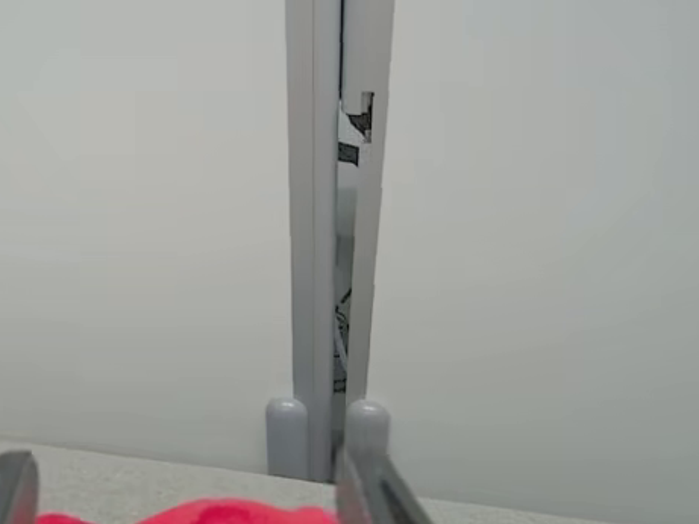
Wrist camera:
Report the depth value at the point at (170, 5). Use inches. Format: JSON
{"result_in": 21.2}
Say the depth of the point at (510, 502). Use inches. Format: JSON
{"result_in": 27.2}
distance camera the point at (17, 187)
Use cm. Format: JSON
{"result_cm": 60.1}
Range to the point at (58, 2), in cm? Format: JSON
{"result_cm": 54.2}
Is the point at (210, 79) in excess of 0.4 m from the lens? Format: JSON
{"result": true}
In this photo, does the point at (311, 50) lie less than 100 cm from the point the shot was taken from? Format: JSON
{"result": true}
